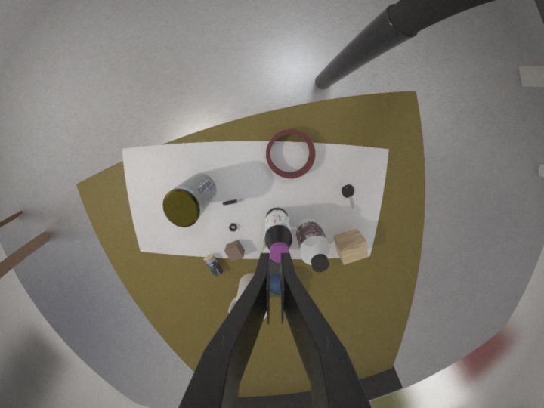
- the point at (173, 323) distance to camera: 58.6 cm.
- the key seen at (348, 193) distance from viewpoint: 44.1 cm.
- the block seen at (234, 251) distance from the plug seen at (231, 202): 10.5 cm.
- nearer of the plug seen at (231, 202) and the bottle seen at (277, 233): The bottle.
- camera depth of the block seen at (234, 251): 45.2 cm.
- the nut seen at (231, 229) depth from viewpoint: 46.2 cm.
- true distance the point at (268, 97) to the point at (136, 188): 88.4 cm.
